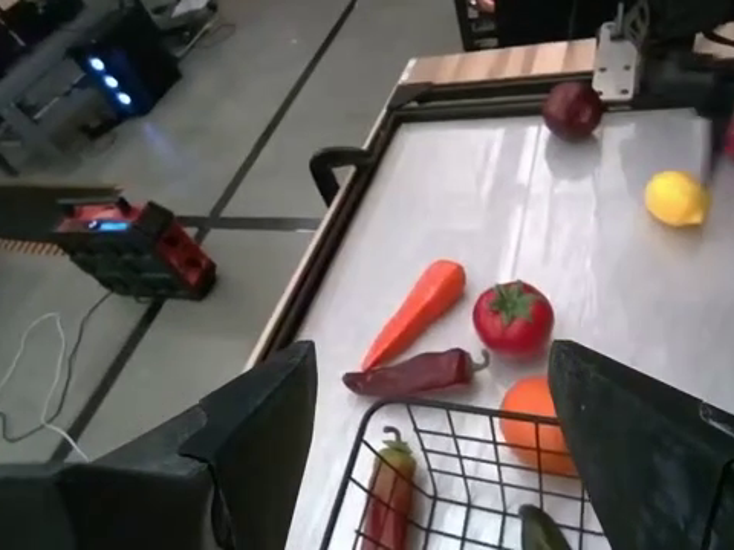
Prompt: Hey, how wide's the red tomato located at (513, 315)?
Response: Looks like 6.8 centimeters.

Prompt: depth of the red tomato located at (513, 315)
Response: 42.5 centimeters, roughly.

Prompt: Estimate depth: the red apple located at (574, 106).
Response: Depth: 58.6 centimeters.

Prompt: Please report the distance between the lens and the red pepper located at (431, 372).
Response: It's 44.4 centimeters away.

